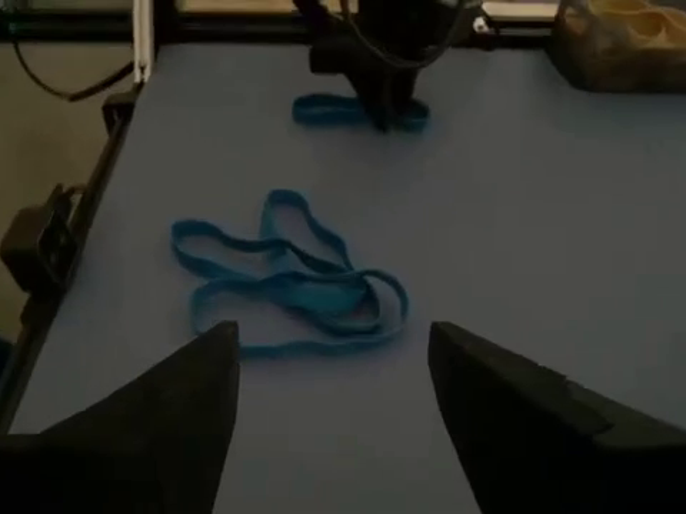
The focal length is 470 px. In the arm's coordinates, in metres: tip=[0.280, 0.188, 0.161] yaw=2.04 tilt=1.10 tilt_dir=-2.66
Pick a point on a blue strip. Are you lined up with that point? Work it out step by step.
Blue strip: at (325, 291)
Spot straight below the gripper: below the picture
Error right in the picture ≈ 0.007 m
Error up in the picture ≈ 0.142 m
Picture right, in the arm's axes = (cos(yaw), sin(yaw)) = (cos(2.04), sin(2.04)) = (-0.452, 0.892)
Picture up, in the arm's axes = (-sin(yaw), cos(yaw)) = (-0.892, -0.452)
Move = error right × picture right + error up × picture up = 0.007 × (-0.452, 0.892) + 0.142 × (-0.892, -0.452) = (-0.130, -0.058) m
Goal = tip + move = (0.280, 0.188) + (-0.130, -0.058) = (0.150, 0.130) m
Length of the move = √((-0.130)² + (-0.058)²) = 0.142 m
Lined up (within 0.02 m)? 0.142 ≥ 0.02, so no
